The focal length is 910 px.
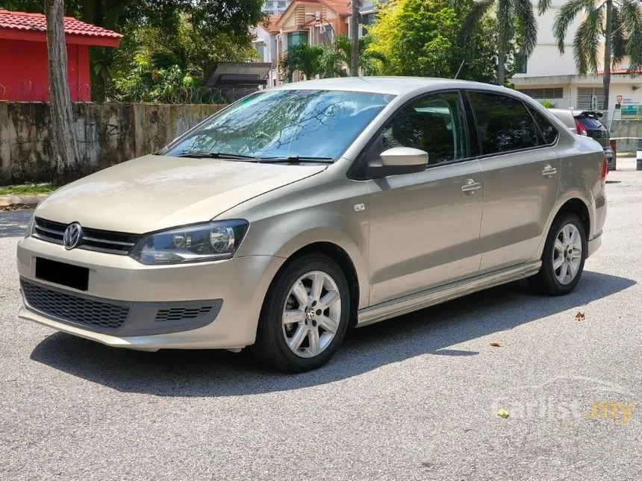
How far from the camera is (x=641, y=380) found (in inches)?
206

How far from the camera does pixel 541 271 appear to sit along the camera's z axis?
7.24 metres

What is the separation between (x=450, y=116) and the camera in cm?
634

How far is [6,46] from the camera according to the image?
71.8 ft

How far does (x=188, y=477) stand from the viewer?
147 inches

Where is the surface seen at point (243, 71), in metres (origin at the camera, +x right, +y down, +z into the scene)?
(-3.18, -6.95, 37.53)

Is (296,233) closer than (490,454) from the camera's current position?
No

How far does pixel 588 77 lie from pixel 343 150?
5793 cm

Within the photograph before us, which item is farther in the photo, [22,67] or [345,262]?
[22,67]

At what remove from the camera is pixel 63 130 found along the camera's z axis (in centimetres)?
1662

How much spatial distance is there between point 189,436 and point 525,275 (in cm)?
360

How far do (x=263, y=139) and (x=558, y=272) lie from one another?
9.42ft

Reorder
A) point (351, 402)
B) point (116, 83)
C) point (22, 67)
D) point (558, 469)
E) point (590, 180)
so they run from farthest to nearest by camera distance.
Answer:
point (116, 83), point (22, 67), point (590, 180), point (351, 402), point (558, 469)

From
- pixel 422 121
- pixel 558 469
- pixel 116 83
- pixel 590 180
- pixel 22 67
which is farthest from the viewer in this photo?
pixel 116 83

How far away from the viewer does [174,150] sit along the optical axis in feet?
20.7

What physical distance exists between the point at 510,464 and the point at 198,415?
152 cm

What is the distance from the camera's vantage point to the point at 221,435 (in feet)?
13.8

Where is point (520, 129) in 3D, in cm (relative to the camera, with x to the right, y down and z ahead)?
(153, -85, 700)

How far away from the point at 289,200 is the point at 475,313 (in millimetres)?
2386

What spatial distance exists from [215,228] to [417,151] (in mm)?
1531

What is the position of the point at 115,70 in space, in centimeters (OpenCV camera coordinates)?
(-787, -652, 3491)

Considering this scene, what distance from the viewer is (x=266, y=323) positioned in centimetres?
494

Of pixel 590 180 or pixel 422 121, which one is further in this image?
pixel 590 180
